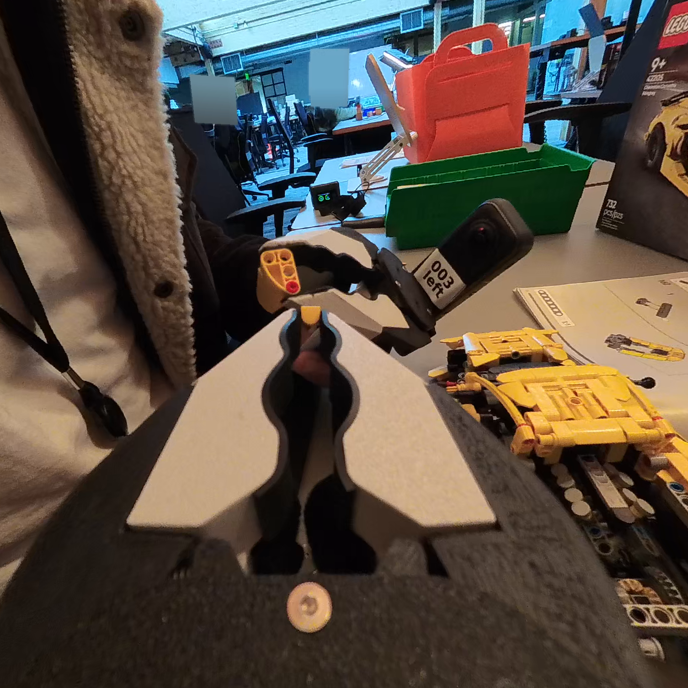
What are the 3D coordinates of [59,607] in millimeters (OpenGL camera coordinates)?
(-41, -38, -49)

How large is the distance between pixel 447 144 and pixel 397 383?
3.739 ft

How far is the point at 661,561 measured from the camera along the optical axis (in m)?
0.185

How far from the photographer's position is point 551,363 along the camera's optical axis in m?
0.289

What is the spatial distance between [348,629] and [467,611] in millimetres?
16

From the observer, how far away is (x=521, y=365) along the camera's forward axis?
0.291 metres

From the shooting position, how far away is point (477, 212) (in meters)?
0.261

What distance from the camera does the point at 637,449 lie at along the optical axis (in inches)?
8.44

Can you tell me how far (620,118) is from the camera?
1.073 metres

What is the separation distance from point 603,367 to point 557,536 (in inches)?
8.42

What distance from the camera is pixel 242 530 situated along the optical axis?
66mm

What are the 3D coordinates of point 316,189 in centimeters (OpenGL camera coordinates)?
(-7.7, 40.3, -96.6)

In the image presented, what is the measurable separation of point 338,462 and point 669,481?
0.214m

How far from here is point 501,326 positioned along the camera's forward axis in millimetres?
415

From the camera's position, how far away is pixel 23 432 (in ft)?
0.574

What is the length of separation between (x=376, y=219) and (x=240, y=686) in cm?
80.1

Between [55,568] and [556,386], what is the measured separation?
0.244 meters

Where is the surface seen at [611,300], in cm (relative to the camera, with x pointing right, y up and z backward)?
(28.6, 4.6, -42.3)
